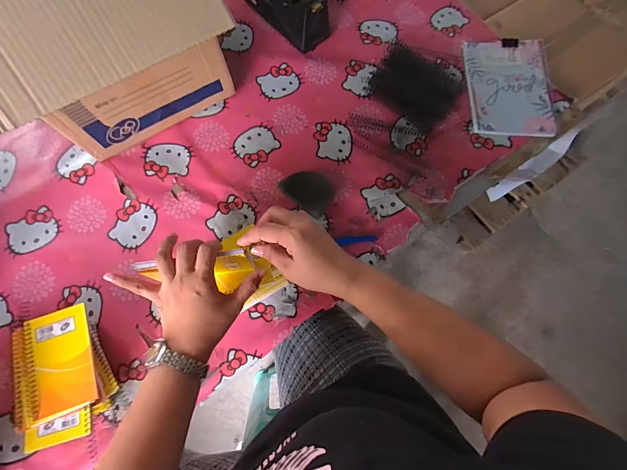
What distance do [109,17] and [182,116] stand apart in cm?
26.3

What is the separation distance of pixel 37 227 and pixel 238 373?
79.3 centimetres

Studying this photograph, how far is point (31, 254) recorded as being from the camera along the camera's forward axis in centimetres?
51.7

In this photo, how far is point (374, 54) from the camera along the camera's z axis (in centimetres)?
64.4

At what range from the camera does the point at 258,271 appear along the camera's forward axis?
0.388 m

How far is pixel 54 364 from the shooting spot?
42.1cm

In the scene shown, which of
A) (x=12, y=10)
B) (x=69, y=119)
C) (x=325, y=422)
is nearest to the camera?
(x=325, y=422)

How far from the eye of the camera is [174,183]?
55.8cm

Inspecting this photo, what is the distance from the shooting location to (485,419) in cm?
30.6

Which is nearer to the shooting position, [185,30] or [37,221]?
[185,30]

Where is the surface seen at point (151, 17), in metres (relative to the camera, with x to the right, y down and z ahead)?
(-0.171, -0.229, 0.330)

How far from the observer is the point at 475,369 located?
1.052ft

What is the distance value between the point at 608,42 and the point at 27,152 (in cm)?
120.4

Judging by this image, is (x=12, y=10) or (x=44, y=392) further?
(x=44, y=392)

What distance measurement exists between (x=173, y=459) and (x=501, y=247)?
1.228 m

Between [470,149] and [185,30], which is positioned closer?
[185,30]

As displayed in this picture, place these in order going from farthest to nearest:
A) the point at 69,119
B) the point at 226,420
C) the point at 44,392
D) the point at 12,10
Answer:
the point at 226,420
the point at 69,119
the point at 44,392
the point at 12,10

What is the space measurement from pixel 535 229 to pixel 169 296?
55.89 inches

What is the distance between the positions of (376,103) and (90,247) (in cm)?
57.4

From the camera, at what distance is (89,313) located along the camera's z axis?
0.489m

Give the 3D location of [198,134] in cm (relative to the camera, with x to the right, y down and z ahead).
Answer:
(-21.5, -18.8, 58.8)

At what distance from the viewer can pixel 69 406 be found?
41.4 centimetres

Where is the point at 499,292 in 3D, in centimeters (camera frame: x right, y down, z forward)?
(70.0, 21.7, 118.3)
